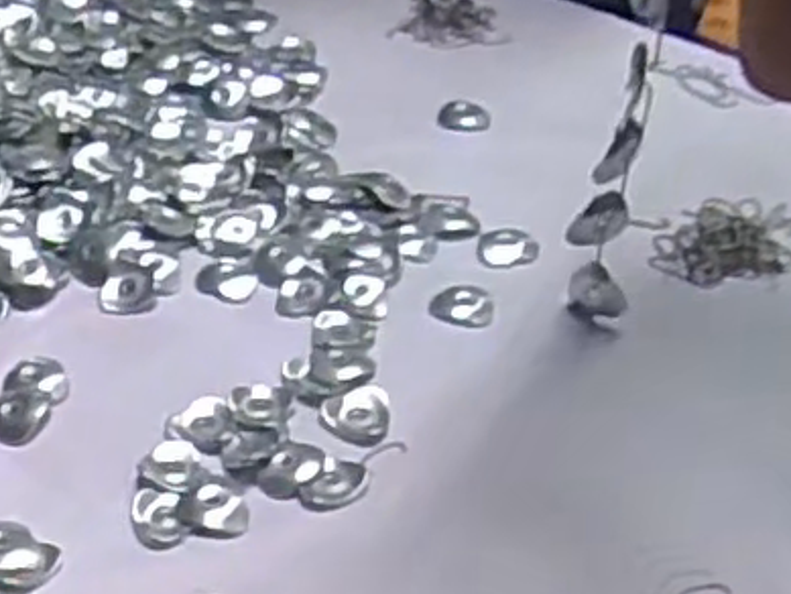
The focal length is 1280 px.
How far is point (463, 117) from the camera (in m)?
0.905
